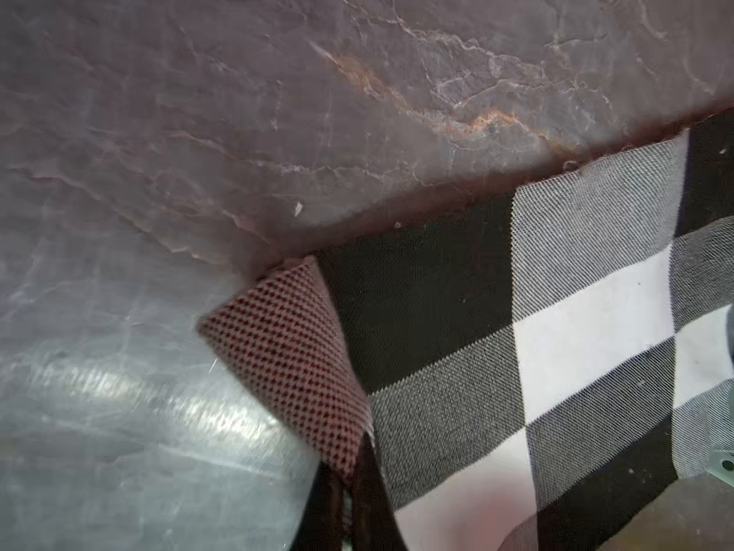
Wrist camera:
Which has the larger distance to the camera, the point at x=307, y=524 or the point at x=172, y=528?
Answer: point at x=172, y=528
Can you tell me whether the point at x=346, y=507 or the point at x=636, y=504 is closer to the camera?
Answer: point at x=346, y=507
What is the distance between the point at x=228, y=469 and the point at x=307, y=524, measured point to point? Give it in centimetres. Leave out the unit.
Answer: 11.0
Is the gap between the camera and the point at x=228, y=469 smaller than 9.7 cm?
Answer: no
